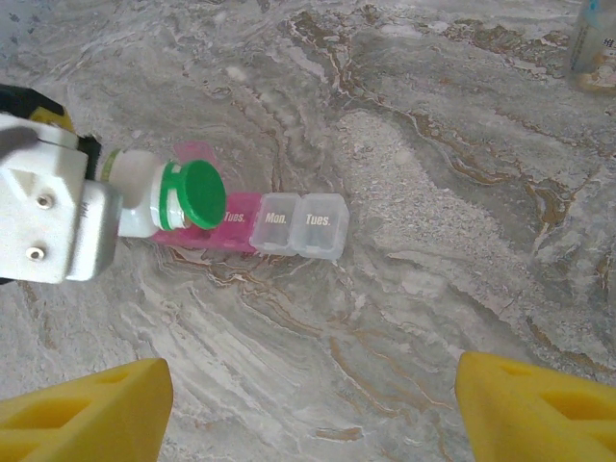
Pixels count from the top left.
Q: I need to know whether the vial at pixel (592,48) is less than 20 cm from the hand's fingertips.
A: No.
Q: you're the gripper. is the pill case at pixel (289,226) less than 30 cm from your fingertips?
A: Yes.
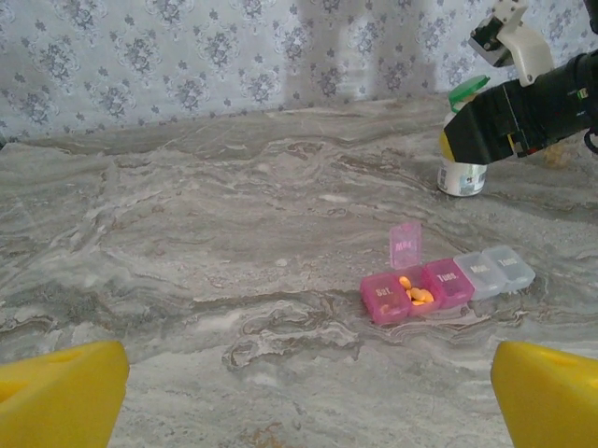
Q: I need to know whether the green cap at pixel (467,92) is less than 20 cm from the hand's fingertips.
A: No.
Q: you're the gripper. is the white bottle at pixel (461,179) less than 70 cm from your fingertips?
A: Yes.
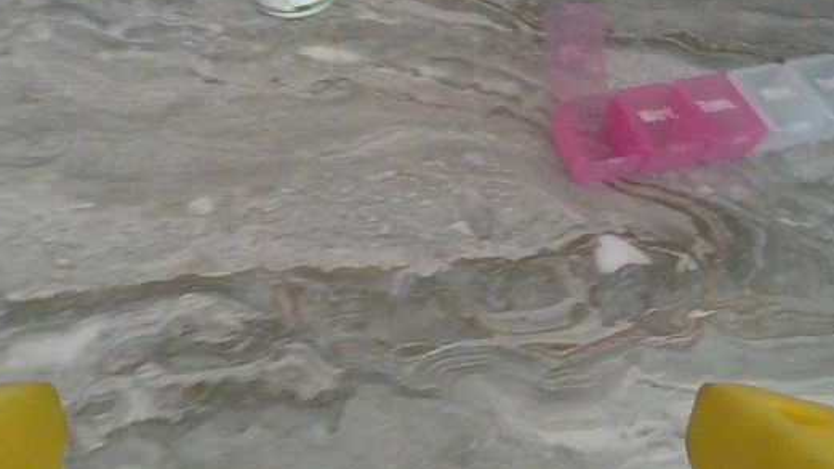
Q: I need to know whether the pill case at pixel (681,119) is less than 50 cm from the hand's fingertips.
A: Yes.
